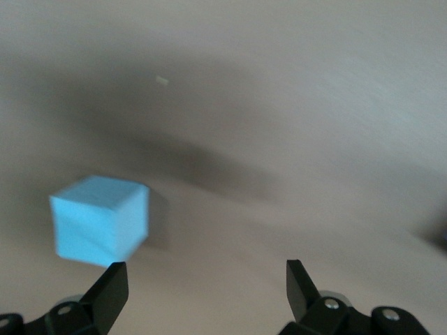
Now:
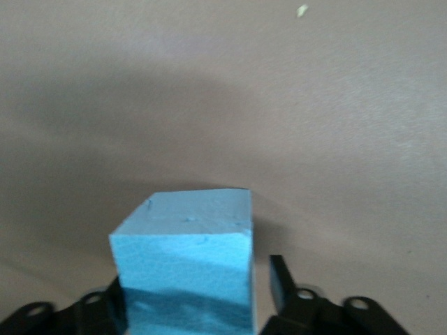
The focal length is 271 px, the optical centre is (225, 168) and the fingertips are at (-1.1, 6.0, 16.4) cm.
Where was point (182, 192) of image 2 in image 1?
[106, 176]
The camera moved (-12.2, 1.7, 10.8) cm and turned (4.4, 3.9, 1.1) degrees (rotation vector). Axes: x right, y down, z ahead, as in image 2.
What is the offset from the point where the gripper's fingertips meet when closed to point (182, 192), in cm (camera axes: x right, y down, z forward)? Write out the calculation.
In image 1: (106, 176)
Lens distortion: small
With the camera's turn undone = (106, 176) rotated by (-4.4, -3.9, -1.1) degrees = (83, 200)
Disparity in x = 83 − 182 = -99 px
Pixels from centre = 83 − 225 = -142 px
Depth = (focal length × move right − pixels from centre × move ahead) ÷ disparity = (271 × (-12.2) − (-142) × 10.8) ÷ (-99) = (-3306.2 − (-1533.6)) ÷ (-99) = -1772.6 ÷ (-99) = 17.9 cm
Right of the camera = (x − centre x) × depth ÷ focal length = (182 − 225) × 17.9 ÷ 271 = -2.8 cm
Down from the camera = (y − centre y) × depth ÷ focal length = (192 − 168) × 17.9 ÷ 271 = 1.6 cm
Offset = (right, down, depth) − fingertips = (-2.8, 1.6, 17.9) − (-1.1, 6.0, 16.4) = (-1.7, -4.4, 1.5) cm
Would the fingertips close on that exact spot? no
